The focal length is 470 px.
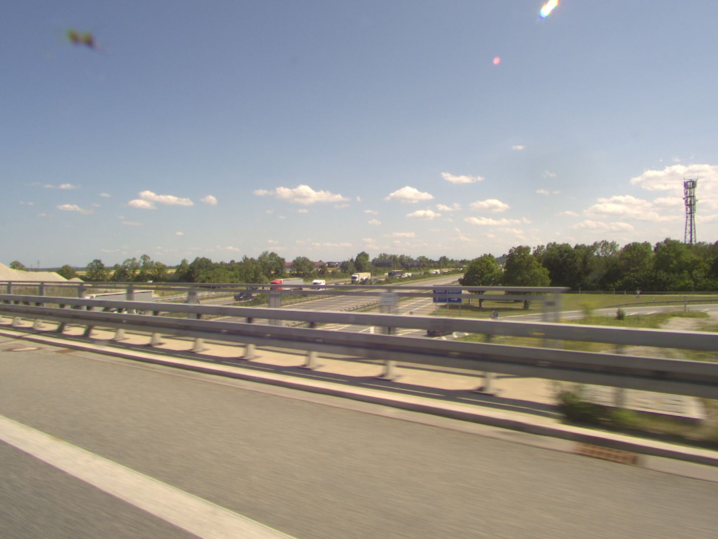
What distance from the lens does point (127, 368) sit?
7433 millimetres

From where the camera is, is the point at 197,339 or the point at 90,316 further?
the point at 90,316

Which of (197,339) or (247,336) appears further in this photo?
(197,339)

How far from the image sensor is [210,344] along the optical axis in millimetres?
9043

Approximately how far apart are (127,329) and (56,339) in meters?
2.26

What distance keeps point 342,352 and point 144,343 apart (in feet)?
17.2

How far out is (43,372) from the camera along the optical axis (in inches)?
276

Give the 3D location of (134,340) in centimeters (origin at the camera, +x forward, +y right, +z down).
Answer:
(964, -474, 144)

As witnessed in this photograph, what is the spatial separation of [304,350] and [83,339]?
6.27 m

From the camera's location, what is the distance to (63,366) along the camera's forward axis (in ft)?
24.9

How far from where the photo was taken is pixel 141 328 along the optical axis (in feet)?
29.3

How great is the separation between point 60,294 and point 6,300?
152 cm

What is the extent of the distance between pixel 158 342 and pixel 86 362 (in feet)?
4.89

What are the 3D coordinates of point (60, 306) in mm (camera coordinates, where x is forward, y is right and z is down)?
(11191, -7359, 872)

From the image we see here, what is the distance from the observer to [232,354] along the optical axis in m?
8.09

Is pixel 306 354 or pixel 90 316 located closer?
pixel 306 354

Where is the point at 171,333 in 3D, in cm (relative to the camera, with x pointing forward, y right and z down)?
(833, -340, 112)

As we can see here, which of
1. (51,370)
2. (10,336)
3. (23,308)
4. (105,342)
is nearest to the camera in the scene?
(51,370)

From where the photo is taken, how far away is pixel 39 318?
38.2 ft

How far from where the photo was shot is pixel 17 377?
673cm

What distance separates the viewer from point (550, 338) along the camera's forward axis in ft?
16.8

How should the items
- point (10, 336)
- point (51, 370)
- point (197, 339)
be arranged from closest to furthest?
point (51, 370) < point (197, 339) < point (10, 336)

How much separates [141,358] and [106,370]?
2.72ft
